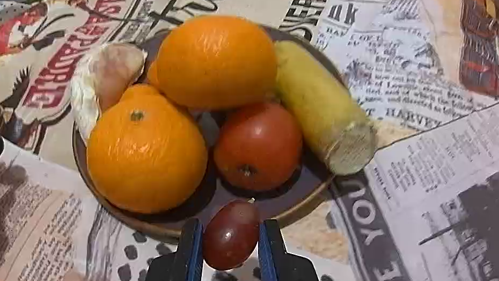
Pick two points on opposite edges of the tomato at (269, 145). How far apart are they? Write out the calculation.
Actual size ≈ 4.9 cm
Opposite edges: (213, 156), (303, 140)
Size in pixels = √((303 - 213)² + (156 - 140)²) = 91 px
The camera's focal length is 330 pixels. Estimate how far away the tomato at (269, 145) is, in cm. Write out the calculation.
Depth = focal length · actual size / size in pixels = 330 · 4.9 / 91 = 17.8 cm
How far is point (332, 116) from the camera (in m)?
0.17
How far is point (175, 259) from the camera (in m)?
0.09
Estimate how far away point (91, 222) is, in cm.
19.0
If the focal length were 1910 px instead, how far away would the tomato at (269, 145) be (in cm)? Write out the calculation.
Depth = focal length · actual size / size in pixels = 1910 · 4.9 / 91 = 102.8 cm
